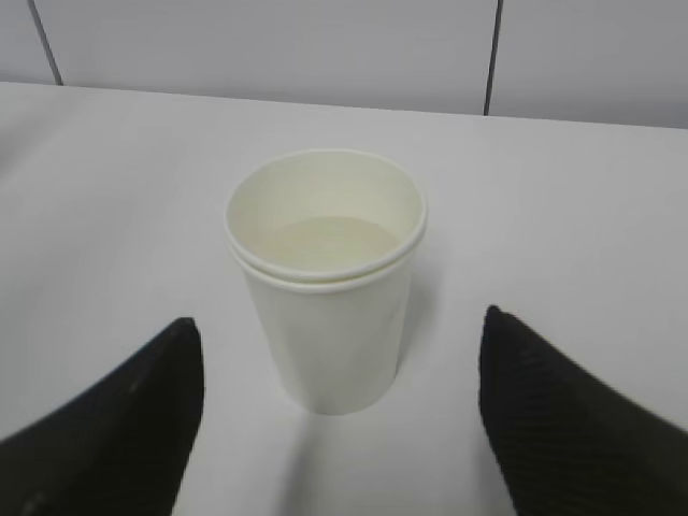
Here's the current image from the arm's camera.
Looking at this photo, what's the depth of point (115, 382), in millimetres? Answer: about 89mm
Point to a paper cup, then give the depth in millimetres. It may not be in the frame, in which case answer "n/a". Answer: (325, 277), 160mm
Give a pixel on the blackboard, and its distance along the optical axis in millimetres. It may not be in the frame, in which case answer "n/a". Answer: n/a
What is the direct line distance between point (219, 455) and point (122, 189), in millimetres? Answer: about 223mm
